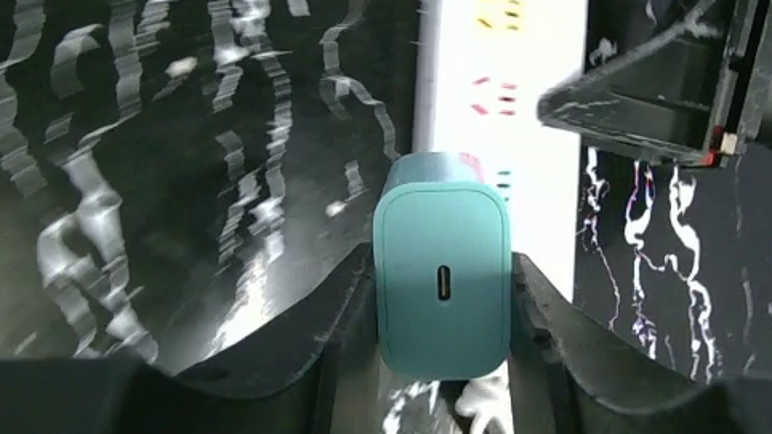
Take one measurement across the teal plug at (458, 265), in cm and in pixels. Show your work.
Physical span ~ 2.8 cm
Endpoints: (375, 265), (511, 265)
Span in the image = 511 - 375 = 136 px
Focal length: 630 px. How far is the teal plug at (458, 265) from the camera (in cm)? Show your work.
Depth = focal length * physical span / span in the image = 630 * 2.8 / 136 = 13.0 cm
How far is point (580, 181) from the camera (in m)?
0.36
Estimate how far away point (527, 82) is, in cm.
31.0
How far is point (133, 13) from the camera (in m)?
0.26
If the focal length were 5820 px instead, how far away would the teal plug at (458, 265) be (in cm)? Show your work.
Depth = focal length * physical span / span in the image = 5820 * 2.8 / 136 = 119.8 cm
